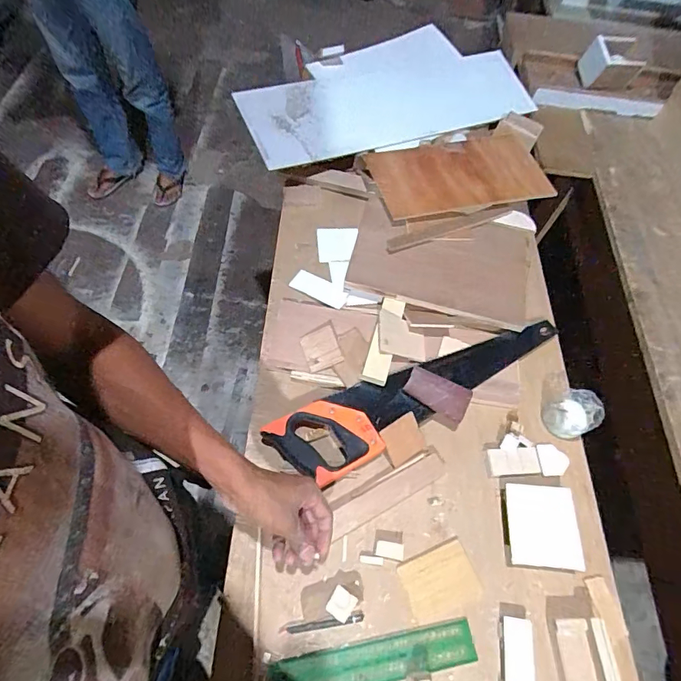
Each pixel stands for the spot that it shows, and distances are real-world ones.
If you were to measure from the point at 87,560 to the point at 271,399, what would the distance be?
0.403 m

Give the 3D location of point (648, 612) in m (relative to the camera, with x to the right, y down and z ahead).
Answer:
(0.885, 0.782, 1.250)

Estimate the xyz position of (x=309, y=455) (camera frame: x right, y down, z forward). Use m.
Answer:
(-0.043, 0.160, 0.609)

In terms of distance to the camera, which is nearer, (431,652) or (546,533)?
(431,652)

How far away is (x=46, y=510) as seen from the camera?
0.775 feet

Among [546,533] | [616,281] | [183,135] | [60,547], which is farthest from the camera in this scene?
[183,135]

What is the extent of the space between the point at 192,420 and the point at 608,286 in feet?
2.773

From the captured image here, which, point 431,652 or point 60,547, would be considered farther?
point 431,652

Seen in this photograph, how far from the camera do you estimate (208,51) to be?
2400 millimetres

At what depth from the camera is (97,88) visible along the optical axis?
58.46 inches

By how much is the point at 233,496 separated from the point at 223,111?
1822 mm

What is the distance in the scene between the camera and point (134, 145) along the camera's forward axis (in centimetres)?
168.2

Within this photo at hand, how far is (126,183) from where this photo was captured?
1720 millimetres

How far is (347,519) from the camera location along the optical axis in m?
0.601

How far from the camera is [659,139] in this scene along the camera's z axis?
40.56 inches

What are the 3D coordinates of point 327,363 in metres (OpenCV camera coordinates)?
(-0.020, 0.037, 0.690)

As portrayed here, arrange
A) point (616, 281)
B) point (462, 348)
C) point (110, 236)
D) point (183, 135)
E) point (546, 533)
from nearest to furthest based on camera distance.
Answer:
point (546, 533) < point (462, 348) < point (616, 281) < point (110, 236) < point (183, 135)

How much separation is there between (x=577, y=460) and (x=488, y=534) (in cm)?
18.9

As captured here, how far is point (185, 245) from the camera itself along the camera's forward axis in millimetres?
1717

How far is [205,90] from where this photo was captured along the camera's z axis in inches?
73.97

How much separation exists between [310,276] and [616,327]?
0.612 meters

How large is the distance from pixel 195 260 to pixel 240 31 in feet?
4.371

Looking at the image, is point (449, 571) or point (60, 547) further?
point (449, 571)
